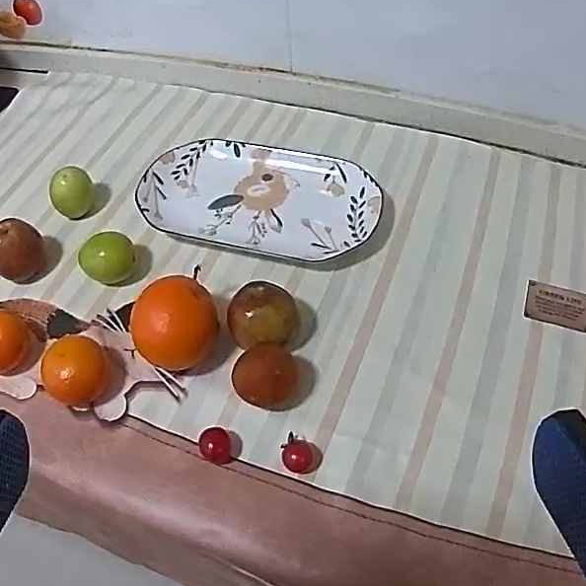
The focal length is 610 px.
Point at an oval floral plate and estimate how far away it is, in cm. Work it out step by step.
Location: (286, 204)
Opposite edges: (141, 180), (379, 219)
Apparent size = √((379 - 141)² + (219 - 180)²) = 241 px
True size ≈ 27.9 cm
Distance = focal length · true size / apparent size = 610 · 27.9 / 241 = 70.6 cm
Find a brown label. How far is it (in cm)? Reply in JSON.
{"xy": [560, 307], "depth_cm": 57.9}
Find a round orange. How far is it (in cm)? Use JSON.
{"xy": [73, 369], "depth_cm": 51.6}
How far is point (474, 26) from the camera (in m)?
0.657
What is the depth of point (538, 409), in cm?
50.6
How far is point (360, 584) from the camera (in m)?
0.418
